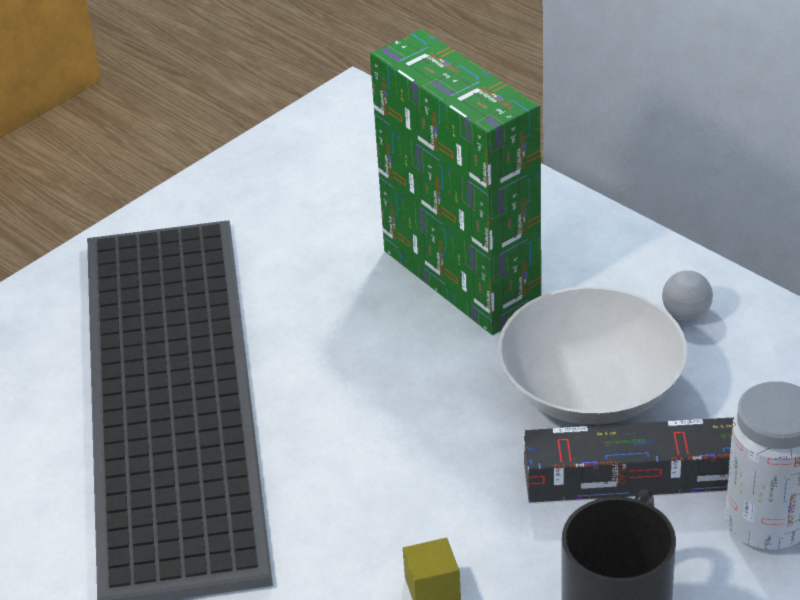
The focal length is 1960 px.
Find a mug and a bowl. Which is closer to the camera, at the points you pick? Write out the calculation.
Mug: at (618, 551), depth ≈ 142.6 cm
Bowl: at (592, 354), depth ≈ 163.5 cm
Depths: 142.6 < 163.5
Closer: mug
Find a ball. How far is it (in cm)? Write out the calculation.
Pixel: (687, 295)
Edges: (662, 295), (712, 295)
Size in the image = 712 - 662 = 50 px
Actual size ≈ 4.2 cm
Distance from the camera = focal length * actual size / size in the image = 1960 * 4.2 / 50 = 164.6 cm
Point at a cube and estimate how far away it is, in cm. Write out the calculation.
Pixel: (432, 571)
Edges: (404, 572), (458, 568)
Size in the image = sqrt((458 - 404)^2 + (572 - 568)^2) = 54 px
Actual size ≈ 4.0 cm
Distance from the camera = focal length * actual size / size in the image = 1960 * 4.0 / 54 = 145.2 cm
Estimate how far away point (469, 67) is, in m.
1.60
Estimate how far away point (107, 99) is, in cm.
359.3
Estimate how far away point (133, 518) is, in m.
1.50
